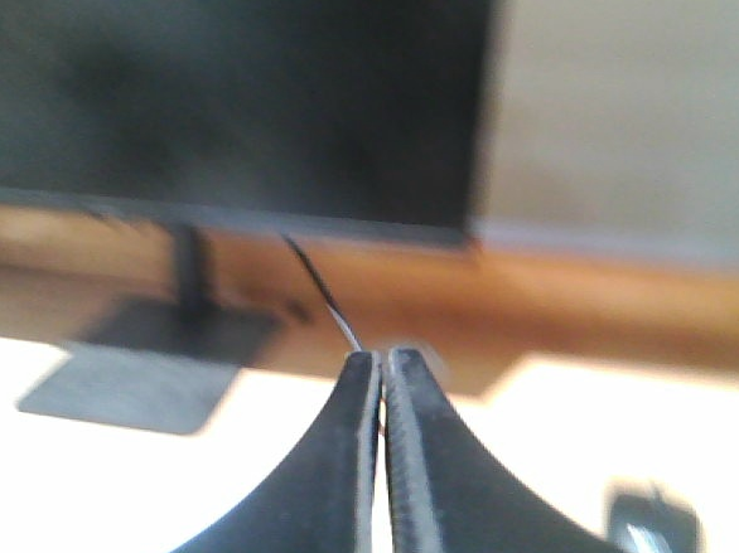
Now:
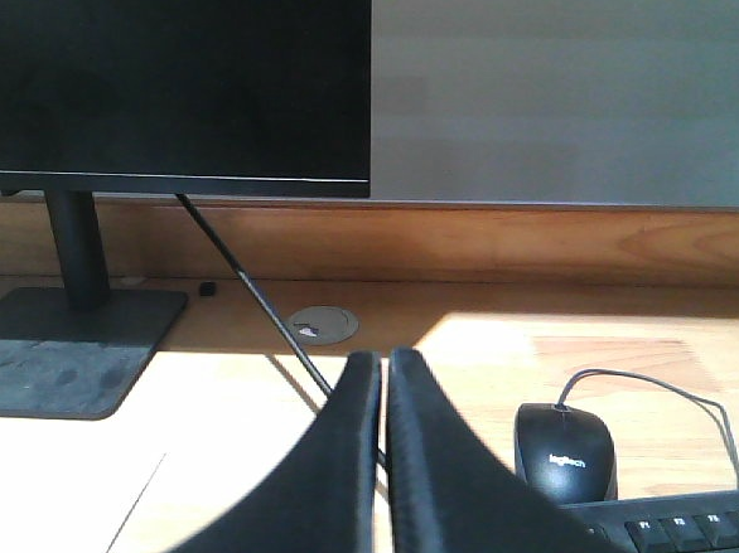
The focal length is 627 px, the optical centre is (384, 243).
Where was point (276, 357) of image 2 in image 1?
hidden
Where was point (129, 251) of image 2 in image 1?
[228, 267]
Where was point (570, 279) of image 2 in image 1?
[672, 340]
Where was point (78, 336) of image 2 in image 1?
[176, 349]
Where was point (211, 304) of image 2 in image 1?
[301, 329]
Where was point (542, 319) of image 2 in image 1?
[639, 382]
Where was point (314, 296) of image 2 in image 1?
[400, 330]
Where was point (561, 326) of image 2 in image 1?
[659, 393]
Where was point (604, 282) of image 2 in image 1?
[710, 348]
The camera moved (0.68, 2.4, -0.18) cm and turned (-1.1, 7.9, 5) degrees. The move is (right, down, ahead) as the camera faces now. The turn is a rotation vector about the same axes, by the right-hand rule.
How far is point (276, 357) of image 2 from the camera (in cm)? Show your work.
Same point in image 1: hidden, so can't triangulate
Depth by eye ≈ 51.7 cm
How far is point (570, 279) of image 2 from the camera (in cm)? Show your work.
Same point in image 1: (672, 340)
Lens distortion: small
With the camera's turn undone = (672, 340) rotated by (1.1, -7.9, -5) degrees = (579, 303)
Parallax in y = 303 - 279 = 24 px
Pixels from centre = 303 - 243 = 60 px
Depth = (focal length * move down - pixels from centre * move ahead) / parallax = (627 * 2.4 - 60 * (-0.18)) / 24 = (1504.8 - (-10.8)) / 24 = 1515.6 / 24 = 63.1 cm
